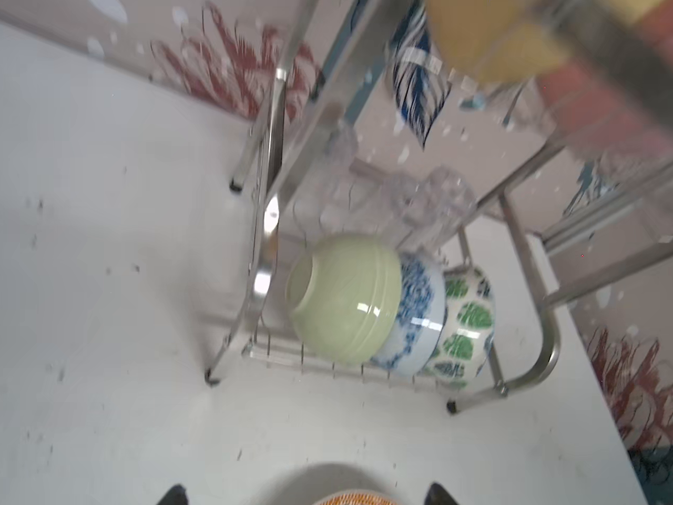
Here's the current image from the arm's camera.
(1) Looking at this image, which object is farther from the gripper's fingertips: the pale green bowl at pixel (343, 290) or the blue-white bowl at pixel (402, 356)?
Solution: the blue-white bowl
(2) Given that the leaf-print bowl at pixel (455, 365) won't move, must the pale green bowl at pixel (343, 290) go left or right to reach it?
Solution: right
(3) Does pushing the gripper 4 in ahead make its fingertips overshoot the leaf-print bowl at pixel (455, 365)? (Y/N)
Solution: N
